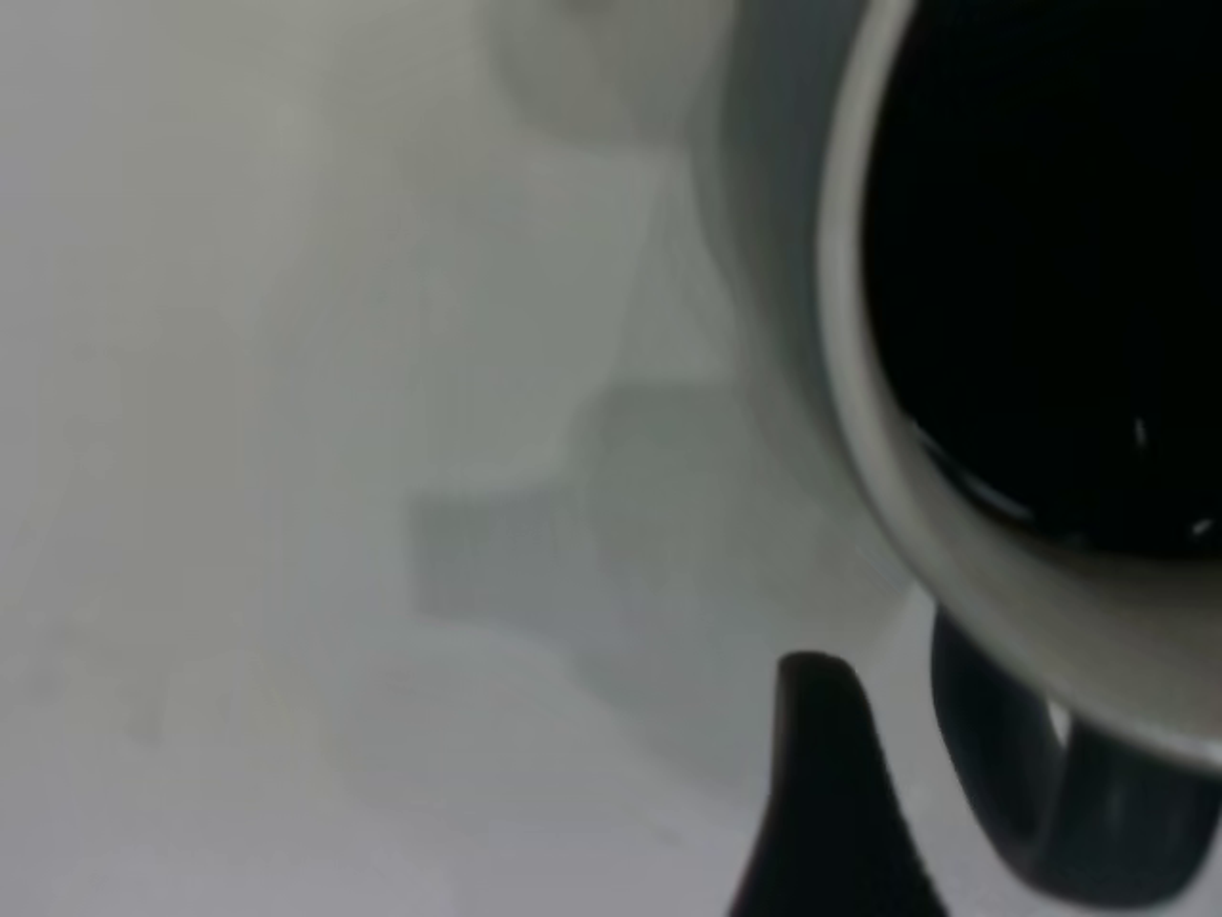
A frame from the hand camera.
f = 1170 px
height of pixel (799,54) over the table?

Its height is 0.0 cm.

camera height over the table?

It's 19.0 cm up.

